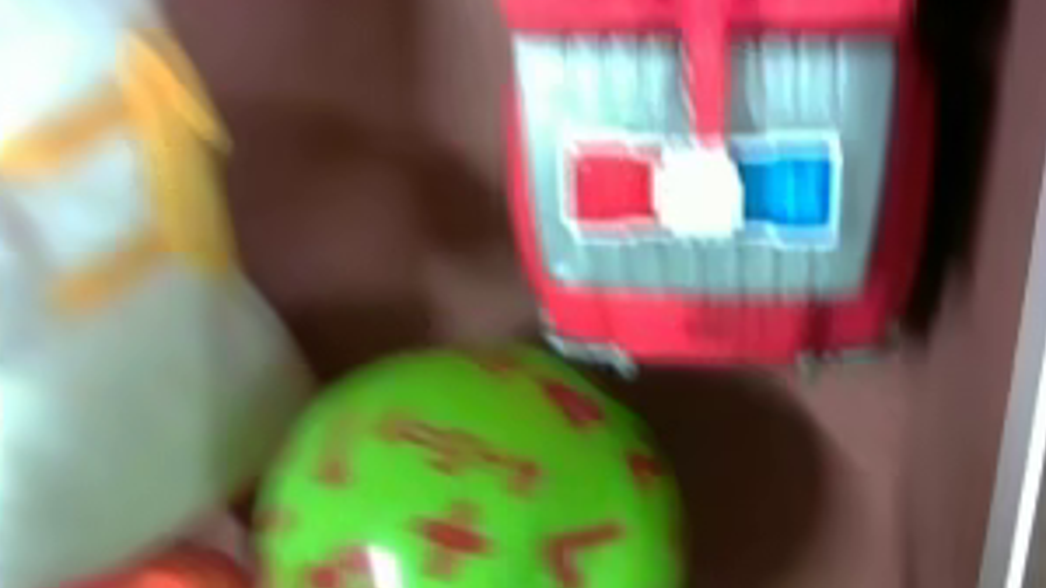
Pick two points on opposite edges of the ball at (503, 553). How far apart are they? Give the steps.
True span ≈ 5.8 cm
Edges: (265, 565), (681, 545)
Apparent span = √((681 - 265)² + (565 - 545)²) = 416 px
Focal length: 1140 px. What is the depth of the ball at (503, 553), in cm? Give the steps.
Distance from the camera = focal length × true span / apparent span = 1140 × 5.8 / 416 = 15.9 cm
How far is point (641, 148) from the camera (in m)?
0.119
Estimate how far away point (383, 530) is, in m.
0.149
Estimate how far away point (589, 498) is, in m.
0.155
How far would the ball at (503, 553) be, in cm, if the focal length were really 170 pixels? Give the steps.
Distance from the camera = focal length × true span / apparent span = 170 × 5.8 / 416 = 2.4 cm
